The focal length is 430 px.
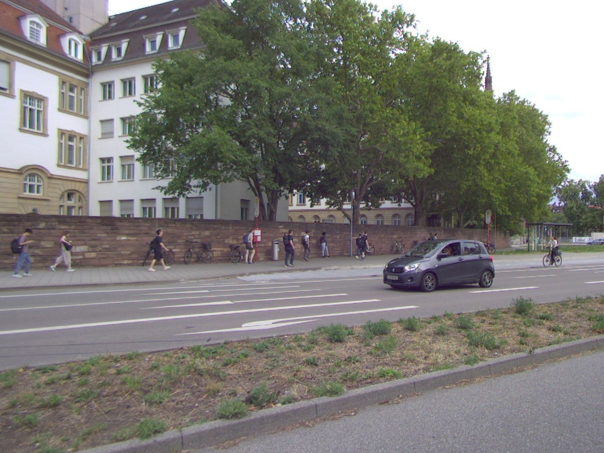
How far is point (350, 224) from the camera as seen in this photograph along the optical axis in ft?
98.3

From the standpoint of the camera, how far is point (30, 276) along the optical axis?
51.4ft

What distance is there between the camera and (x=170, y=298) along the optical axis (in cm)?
1048

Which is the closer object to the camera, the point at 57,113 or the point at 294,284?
the point at 294,284

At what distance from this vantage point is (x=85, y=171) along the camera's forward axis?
38.4 metres

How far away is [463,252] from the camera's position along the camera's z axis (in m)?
12.8

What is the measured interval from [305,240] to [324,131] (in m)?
6.49

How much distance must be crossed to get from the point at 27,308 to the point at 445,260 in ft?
33.6

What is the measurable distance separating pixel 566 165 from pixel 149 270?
5300 centimetres

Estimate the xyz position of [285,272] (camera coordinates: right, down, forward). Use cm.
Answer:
(-68, 193, 1884)

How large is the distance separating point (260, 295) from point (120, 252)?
41.5 feet

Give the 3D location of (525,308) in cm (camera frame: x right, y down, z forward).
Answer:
(388, 138, 708)

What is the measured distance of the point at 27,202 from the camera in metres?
34.2

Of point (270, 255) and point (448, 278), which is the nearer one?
point (448, 278)

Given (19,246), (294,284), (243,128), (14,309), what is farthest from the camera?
(243,128)

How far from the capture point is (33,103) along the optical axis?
35.0 m

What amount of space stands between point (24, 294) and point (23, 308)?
2.89m

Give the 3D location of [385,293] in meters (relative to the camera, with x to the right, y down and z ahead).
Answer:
(2.11, 1.63, 10.65)

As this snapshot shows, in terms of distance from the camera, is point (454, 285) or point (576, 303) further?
point (454, 285)

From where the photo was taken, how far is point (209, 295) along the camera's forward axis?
10.8 m

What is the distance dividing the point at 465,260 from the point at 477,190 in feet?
77.3

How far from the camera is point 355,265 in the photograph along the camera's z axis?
22.0 meters

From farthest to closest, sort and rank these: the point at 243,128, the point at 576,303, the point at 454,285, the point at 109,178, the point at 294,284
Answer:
1. the point at 109,178
2. the point at 243,128
3. the point at 294,284
4. the point at 454,285
5. the point at 576,303
